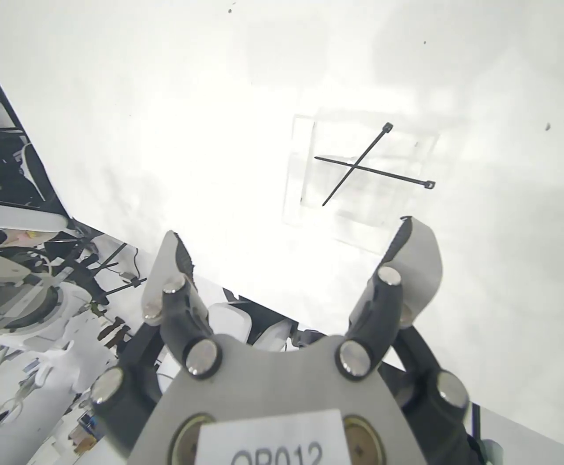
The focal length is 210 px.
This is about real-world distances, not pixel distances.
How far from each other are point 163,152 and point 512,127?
0.350m

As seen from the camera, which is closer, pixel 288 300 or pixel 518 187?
pixel 518 187

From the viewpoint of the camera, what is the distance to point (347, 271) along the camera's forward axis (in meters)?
0.229

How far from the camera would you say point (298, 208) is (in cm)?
22.1

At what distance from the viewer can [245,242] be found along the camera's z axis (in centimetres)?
28.0

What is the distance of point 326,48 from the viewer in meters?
0.151

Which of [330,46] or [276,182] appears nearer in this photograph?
[330,46]

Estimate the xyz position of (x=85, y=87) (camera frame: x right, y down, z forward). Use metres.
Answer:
(-0.292, -0.192, 0.283)

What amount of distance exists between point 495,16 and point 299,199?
17.4 centimetres

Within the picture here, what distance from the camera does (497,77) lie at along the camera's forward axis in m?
0.123

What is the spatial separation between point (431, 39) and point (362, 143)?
71 millimetres

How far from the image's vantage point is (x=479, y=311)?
0.186 m

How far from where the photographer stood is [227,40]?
0.177 m

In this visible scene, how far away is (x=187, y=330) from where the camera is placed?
61 mm

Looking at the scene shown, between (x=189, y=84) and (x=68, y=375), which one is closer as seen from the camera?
(x=189, y=84)

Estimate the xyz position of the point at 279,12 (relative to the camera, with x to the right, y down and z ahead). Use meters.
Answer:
(-0.005, -0.160, 0.153)

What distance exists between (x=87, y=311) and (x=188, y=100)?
441 mm
